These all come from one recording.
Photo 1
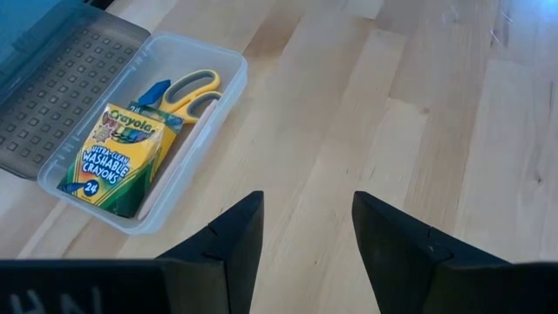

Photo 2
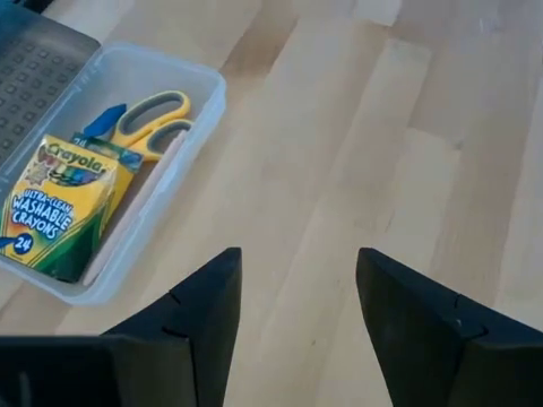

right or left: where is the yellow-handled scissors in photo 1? left
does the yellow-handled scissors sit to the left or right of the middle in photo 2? left
